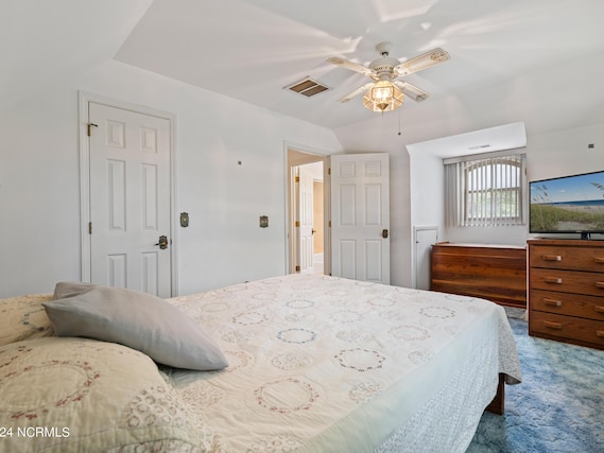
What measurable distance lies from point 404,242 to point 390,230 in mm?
257

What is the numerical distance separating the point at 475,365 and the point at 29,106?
316cm

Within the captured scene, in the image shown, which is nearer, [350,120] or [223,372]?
[223,372]

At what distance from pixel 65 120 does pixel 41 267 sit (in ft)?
3.61

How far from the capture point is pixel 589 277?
254cm

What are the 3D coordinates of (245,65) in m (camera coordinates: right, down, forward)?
(-0.47, -1.35, 2.60)

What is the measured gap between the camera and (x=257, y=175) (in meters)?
3.56

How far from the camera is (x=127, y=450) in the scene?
492mm

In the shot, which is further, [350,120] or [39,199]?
[350,120]

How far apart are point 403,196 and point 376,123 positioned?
3.40ft

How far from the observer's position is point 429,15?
192 cm

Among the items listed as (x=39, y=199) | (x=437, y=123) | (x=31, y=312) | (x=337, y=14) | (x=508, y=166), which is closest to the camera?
(x=31, y=312)

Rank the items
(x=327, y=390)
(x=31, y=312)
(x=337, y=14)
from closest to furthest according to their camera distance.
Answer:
(x=327, y=390)
(x=31, y=312)
(x=337, y=14)

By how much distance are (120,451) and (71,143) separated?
8.56 feet

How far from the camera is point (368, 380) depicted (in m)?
0.91

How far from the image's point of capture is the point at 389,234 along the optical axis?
13.7ft

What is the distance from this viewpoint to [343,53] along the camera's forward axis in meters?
2.38

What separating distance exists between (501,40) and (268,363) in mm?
2636

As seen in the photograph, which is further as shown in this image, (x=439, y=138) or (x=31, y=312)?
(x=439, y=138)

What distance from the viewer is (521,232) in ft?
13.6

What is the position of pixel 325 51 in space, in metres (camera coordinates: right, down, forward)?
(0.18, -1.34, 2.35)

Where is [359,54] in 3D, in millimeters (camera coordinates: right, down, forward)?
(455, -1350, 2399)

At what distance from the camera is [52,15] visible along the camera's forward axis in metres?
1.40
